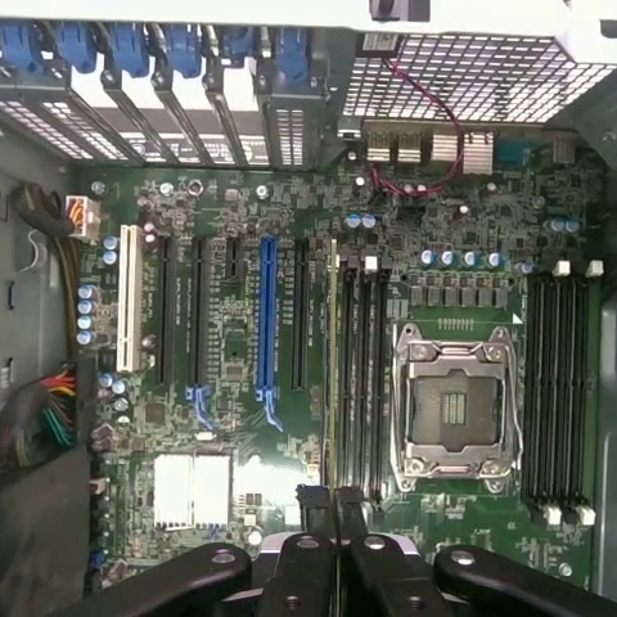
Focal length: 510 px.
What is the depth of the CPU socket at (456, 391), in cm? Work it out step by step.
True span ≈ 8.2 cm
Endpoints: (455, 476), (457, 342)
Span in pixels = √((457 - 455)² + (476 - 342)²) = 134 px
Distance = focal length × true span / span in pixels = 510 × 8.2 / 134 = 31.2 cm
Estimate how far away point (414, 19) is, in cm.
16.1
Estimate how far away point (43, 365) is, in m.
0.28
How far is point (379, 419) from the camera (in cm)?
30.9
